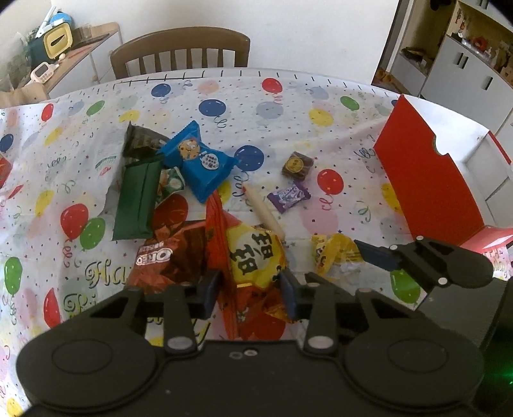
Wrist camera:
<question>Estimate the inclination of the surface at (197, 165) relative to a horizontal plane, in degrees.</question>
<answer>32</answer>
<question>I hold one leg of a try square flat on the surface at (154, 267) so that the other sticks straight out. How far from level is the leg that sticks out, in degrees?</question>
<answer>65</answer>
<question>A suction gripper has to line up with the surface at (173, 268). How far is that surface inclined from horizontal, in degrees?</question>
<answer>36</answer>
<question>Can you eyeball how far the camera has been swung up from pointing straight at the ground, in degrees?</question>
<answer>33</answer>
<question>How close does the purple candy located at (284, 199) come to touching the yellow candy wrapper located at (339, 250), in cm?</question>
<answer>4.5</answer>
